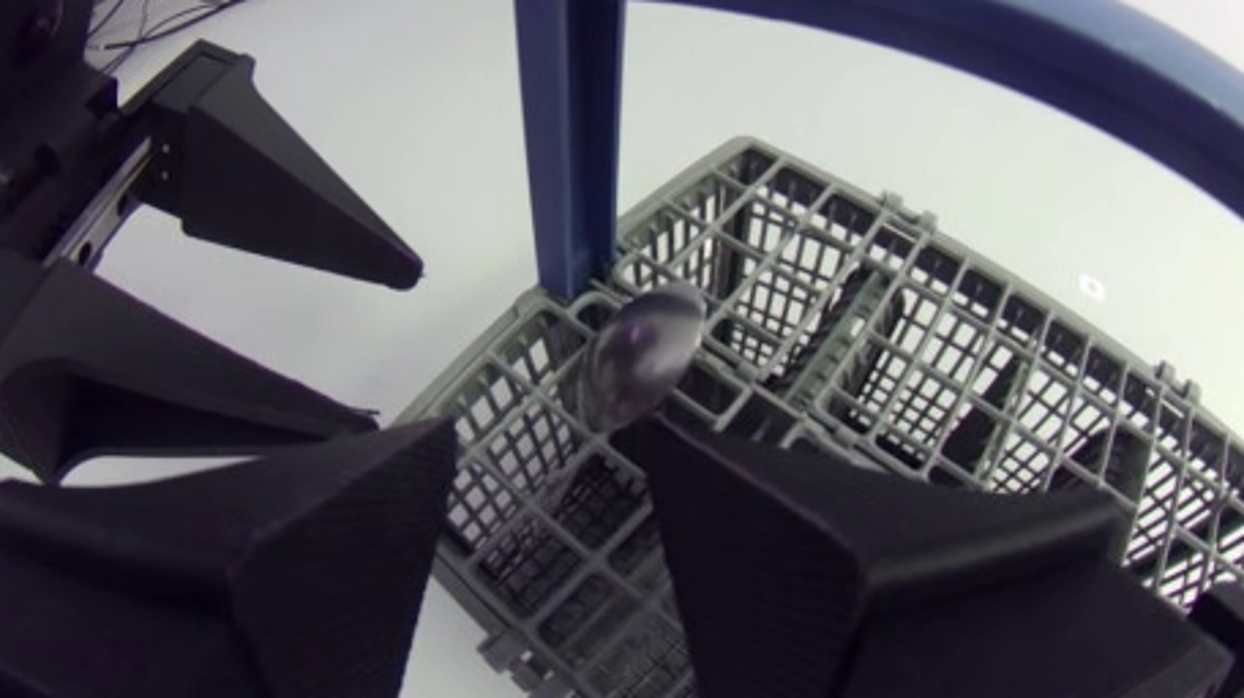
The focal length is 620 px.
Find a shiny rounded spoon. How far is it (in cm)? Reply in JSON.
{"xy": [639, 342], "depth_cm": 14.0}
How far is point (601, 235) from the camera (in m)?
0.14
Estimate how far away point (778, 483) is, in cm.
7.5
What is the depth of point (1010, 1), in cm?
4.2
